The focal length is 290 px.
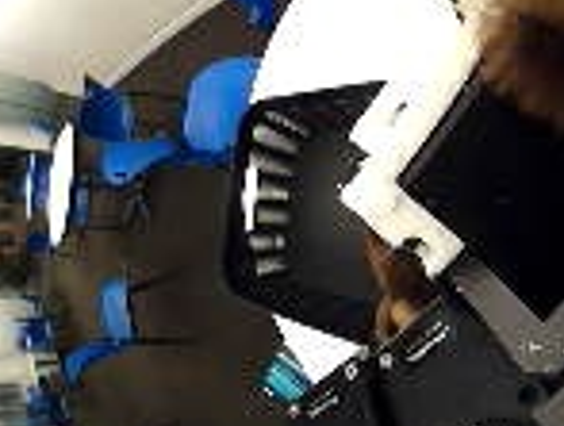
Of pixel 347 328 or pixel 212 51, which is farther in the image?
pixel 212 51

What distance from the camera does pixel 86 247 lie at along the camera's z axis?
349.5 cm

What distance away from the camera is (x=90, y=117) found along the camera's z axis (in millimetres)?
1426

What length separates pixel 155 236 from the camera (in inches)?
91.60

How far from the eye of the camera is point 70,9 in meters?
1.899

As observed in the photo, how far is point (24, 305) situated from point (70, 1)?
6.688 meters

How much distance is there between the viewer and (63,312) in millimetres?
4275

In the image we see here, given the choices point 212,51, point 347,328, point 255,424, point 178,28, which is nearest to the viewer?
point 347,328

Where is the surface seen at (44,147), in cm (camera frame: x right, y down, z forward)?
(-464.5, -122.5, 447.8)

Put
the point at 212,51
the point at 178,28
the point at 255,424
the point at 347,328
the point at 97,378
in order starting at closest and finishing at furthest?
the point at 347,328 < the point at 255,424 < the point at 212,51 < the point at 178,28 < the point at 97,378

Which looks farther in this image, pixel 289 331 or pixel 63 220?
pixel 63 220

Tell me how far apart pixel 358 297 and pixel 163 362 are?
234.1 centimetres

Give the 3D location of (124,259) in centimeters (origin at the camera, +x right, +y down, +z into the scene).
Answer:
(-159.0, 48.5, 267.9)

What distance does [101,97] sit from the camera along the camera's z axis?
1.521m

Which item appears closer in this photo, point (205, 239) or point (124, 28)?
point (205, 239)

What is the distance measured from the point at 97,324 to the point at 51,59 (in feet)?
11.109

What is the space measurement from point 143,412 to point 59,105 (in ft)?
18.141

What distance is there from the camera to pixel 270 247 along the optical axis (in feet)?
1.708

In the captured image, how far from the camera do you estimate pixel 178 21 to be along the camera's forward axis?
7.632 ft

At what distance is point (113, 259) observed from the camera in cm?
287.2

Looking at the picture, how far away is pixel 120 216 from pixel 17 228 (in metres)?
5.389

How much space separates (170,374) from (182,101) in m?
2.250

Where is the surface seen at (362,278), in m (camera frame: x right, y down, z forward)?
(0.123, 0.100, 0.429)
